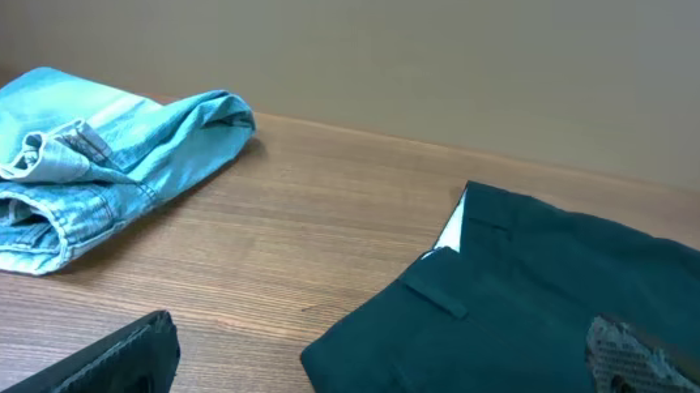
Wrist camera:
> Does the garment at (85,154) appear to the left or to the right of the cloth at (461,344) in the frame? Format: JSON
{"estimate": "left"}
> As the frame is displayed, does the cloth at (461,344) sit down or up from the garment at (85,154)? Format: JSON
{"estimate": "down"}
